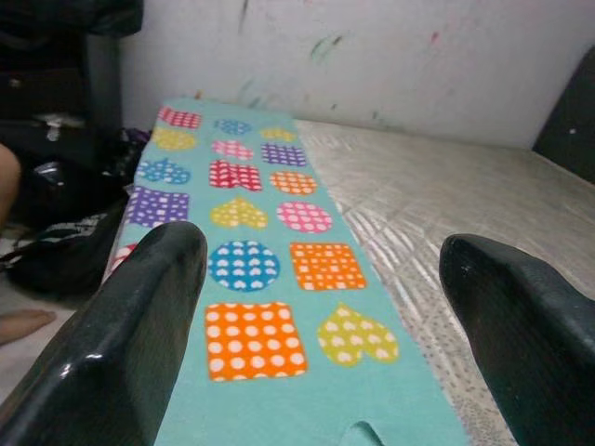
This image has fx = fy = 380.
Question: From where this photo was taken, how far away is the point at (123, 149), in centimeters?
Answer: 106.1

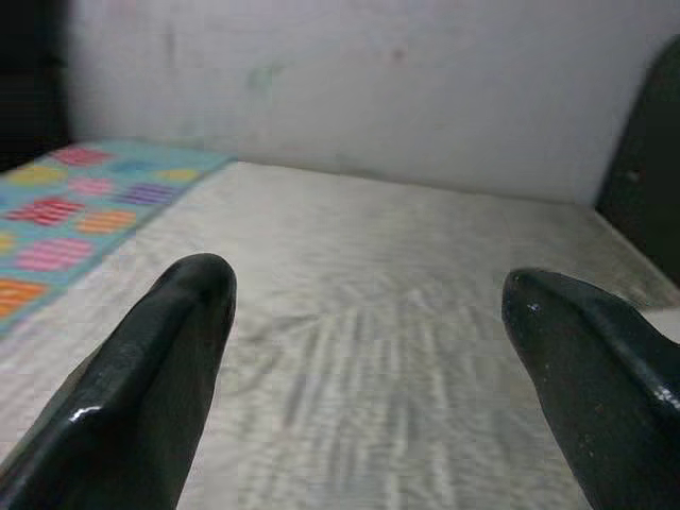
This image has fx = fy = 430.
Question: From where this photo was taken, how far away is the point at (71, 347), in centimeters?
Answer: 65.4

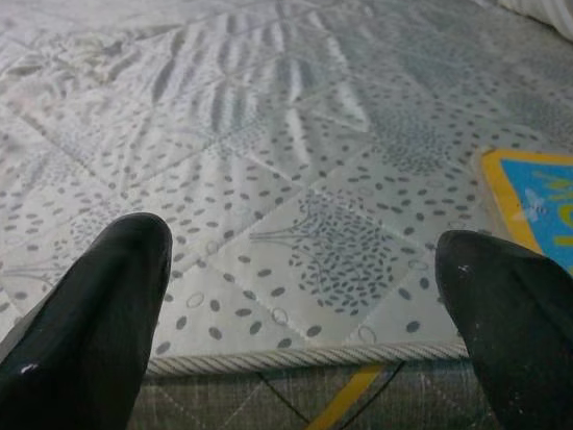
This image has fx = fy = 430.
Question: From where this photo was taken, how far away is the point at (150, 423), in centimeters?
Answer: 22.3

